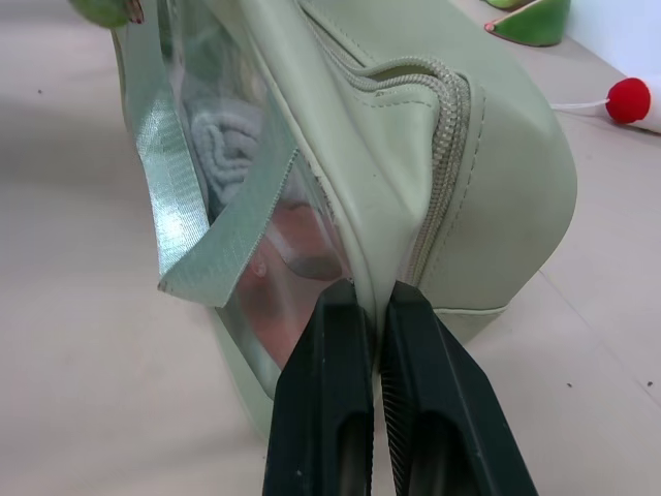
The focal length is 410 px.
<question>From this vantage point, how far off is the surface at (404, 138) in inches?</question>
<answer>Around 3.7 in.</answer>
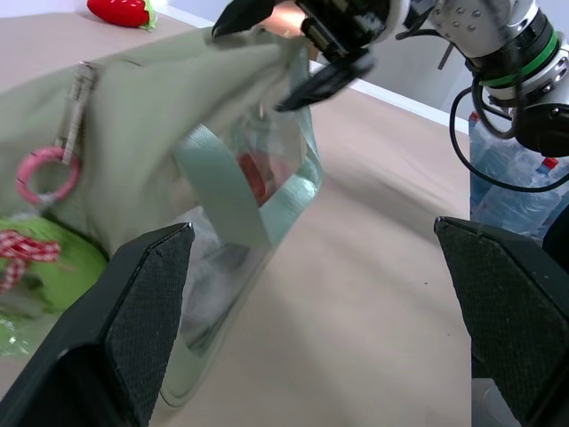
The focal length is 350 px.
<question>From this vantage point, how far off is the surface at (330, 262) in inches?</question>
<answer>Around 11.9 in.</answer>
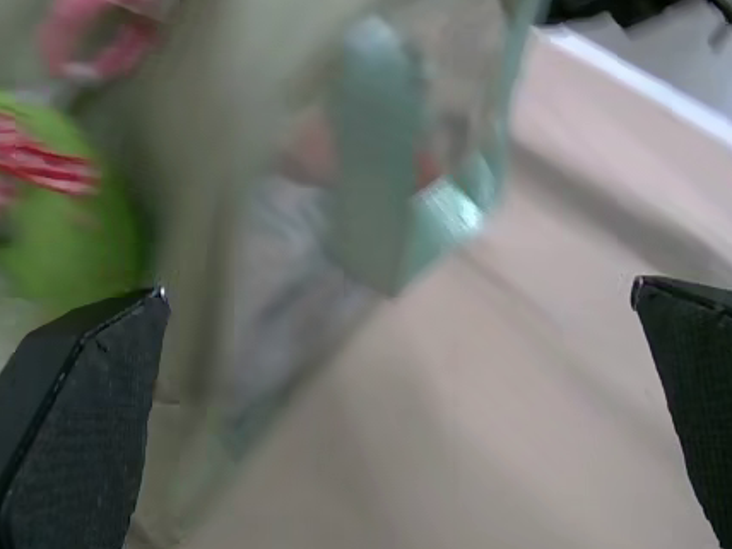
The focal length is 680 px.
<question>From this vantage point, how far off is the surface at (705, 440) in inches?</question>
<answer>Around 3.3 in.</answer>
